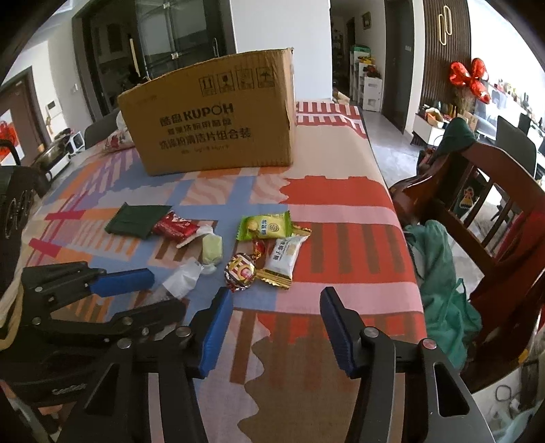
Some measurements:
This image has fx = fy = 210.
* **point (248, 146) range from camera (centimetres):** 23.7
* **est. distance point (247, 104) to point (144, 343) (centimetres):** 22.5
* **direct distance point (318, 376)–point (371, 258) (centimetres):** 9.9
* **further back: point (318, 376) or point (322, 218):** point (322, 218)
